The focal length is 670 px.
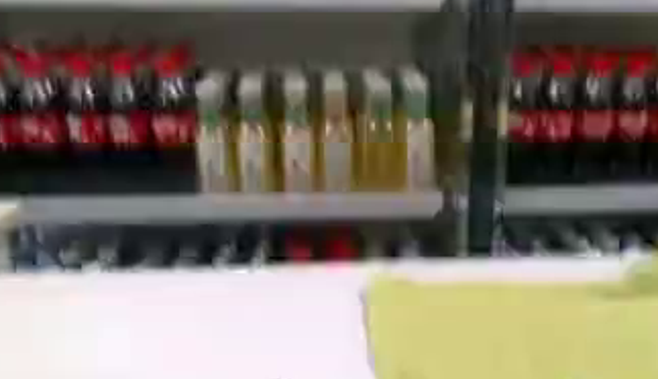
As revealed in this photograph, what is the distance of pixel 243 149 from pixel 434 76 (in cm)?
37.1

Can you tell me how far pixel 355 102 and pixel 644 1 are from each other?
536 mm

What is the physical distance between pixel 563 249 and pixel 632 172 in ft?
0.672

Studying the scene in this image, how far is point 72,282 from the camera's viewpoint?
2.178ft

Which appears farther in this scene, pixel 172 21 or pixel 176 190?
pixel 172 21

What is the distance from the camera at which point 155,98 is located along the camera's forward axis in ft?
3.853

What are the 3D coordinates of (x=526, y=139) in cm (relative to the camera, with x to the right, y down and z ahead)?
(35.8, -9.0, 119.6)

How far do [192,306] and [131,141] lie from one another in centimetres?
63.9

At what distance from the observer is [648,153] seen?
1.217 meters

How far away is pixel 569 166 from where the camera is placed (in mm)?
1223

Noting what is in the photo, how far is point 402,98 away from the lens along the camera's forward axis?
3.978ft

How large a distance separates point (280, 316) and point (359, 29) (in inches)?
38.15

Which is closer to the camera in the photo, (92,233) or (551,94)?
(551,94)

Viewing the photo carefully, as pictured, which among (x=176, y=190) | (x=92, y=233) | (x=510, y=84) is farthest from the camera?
(x=92, y=233)

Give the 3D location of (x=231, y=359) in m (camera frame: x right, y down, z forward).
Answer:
(-0.073, 0.129, 0.510)

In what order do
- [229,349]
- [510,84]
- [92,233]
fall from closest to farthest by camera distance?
[229,349]
[510,84]
[92,233]

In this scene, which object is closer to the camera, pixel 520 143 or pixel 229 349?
pixel 229 349

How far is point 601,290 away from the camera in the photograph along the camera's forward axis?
61.5 centimetres

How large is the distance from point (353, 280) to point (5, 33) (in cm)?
111.9

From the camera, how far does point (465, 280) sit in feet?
2.127

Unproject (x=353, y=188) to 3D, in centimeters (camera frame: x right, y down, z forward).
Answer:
(4.7, -0.1, 121.7)

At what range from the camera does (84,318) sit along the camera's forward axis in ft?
1.931

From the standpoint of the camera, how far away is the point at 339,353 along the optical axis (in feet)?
1.693
